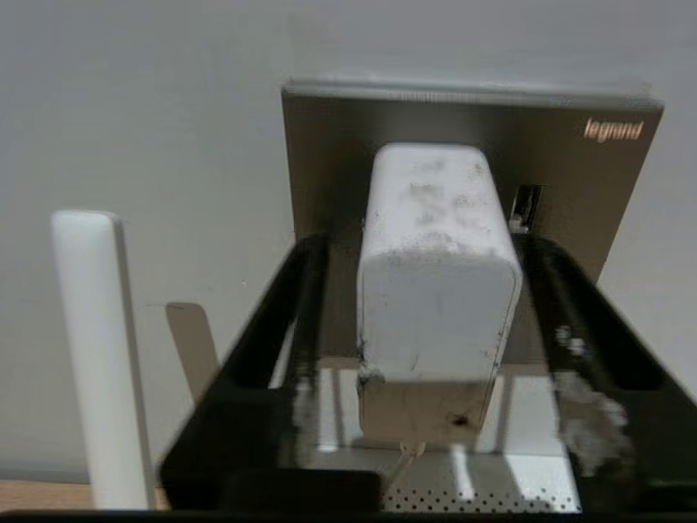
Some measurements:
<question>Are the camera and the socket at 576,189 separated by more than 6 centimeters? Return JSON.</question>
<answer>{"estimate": true}</answer>
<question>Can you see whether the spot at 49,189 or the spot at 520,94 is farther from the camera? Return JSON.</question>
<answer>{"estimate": "spot at 49,189"}</answer>
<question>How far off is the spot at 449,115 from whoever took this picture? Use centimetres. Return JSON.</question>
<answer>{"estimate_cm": 10.8}</answer>
